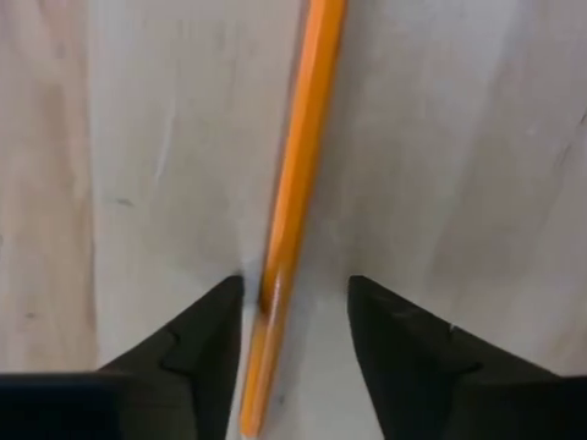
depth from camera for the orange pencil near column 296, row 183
9.1 centimeters.
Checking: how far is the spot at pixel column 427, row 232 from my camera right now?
10.3 centimeters.
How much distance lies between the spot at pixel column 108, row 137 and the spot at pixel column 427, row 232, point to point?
7.9 centimeters.
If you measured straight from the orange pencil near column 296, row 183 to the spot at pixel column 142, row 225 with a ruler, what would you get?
3.7 centimeters.
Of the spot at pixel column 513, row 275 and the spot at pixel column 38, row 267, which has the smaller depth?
The spot at pixel column 38, row 267.
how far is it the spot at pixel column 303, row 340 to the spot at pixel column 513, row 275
6.0 centimeters.
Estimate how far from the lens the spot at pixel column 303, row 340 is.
11.0 centimeters.
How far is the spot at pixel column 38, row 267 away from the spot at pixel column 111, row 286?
1.8 centimeters.
